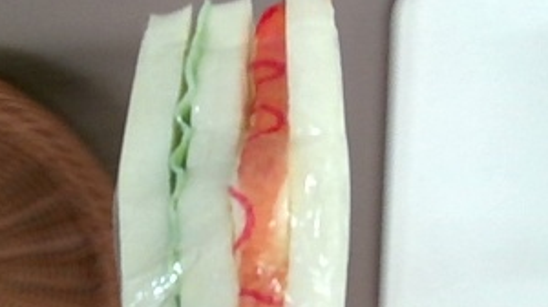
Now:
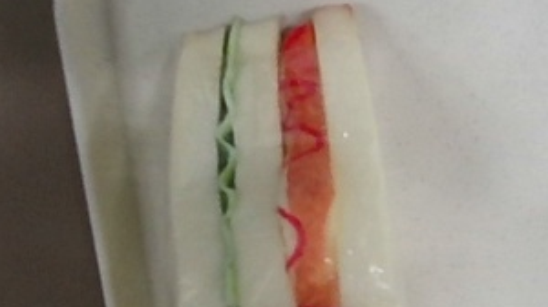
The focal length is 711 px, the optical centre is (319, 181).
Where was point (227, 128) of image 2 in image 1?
moved
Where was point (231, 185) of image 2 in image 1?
moved
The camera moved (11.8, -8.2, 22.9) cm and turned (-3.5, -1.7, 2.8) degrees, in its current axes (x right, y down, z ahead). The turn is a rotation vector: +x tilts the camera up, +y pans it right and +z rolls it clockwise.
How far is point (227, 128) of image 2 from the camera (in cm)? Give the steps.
Same point in image 1: it moved, so can't triangulate
Depth ~ 17.3 cm
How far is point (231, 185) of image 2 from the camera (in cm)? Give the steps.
Same point in image 1: it moved, so can't triangulate
Depth ~ 16.6 cm
